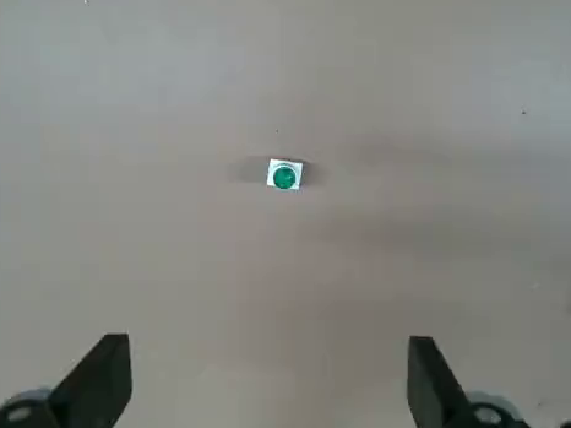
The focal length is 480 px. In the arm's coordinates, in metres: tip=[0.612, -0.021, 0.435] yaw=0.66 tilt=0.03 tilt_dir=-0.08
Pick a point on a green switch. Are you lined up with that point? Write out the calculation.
Green switch: at (284, 174)
Going straight down, the gripper lands at: (286, 187)
Gap right in the image ≈ -0.002 m
Gap up in the image ≈ 0.012 m
Image right, in the arm's axes = (cos(yaw), sin(yaw)) = (cos(0.66), sin(0.66)) = (0.790, 0.613)
Image up, in the arm's axes = (-sin(yaw), cos(yaw)) = (-0.613, 0.790)
Move = gap right · image right + gap up · image up = -0.002 · (0.790, 0.613) + 0.012 · (-0.613, 0.790) = (-0.009, 0.008) m
New position = tip + move = (0.612, -0.021) + (-0.009, 0.008) = (0.603, -0.013) m
Length of the move = √((-0.009)² + 0.008²) = 0.012 m
Lined up (within 0.02 m)? 0.012 < 0.02, so yes
